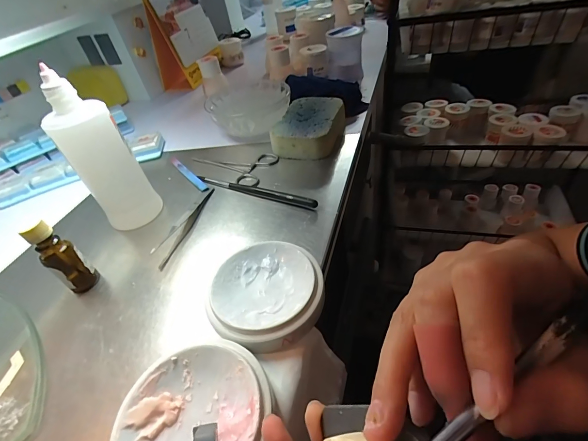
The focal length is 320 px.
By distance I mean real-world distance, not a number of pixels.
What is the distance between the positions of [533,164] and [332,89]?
20.14 inches

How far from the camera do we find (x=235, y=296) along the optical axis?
24.6cm

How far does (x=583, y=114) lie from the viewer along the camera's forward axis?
2.294ft

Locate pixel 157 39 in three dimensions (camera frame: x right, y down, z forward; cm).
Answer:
(-26.4, -34.8, 61.4)

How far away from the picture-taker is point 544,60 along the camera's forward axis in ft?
3.100

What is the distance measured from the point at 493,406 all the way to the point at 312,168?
1.070 feet

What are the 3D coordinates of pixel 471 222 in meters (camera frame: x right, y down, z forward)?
(0.513, 0.005, 0.918)

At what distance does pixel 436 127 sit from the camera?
75.5 centimetres

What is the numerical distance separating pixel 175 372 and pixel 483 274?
0.619 ft

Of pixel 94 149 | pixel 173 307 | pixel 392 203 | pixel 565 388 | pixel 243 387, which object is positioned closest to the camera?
pixel 565 388

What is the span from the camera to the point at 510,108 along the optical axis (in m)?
0.761

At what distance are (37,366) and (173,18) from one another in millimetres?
633

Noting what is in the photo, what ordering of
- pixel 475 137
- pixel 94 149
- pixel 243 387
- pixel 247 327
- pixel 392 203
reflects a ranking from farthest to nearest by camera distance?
pixel 392 203
pixel 475 137
pixel 94 149
pixel 247 327
pixel 243 387

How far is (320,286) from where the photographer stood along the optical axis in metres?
0.238

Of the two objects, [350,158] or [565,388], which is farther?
[350,158]

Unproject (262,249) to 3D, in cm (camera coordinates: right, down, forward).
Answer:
(-2.7, 2.5, 27.3)

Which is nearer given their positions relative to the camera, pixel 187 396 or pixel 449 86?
pixel 187 396

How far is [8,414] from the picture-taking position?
0.697ft

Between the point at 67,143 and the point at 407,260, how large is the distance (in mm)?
923

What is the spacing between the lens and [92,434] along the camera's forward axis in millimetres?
201

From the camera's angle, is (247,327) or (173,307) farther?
(173,307)

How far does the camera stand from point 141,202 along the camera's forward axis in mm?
349

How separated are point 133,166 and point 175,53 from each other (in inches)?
16.01
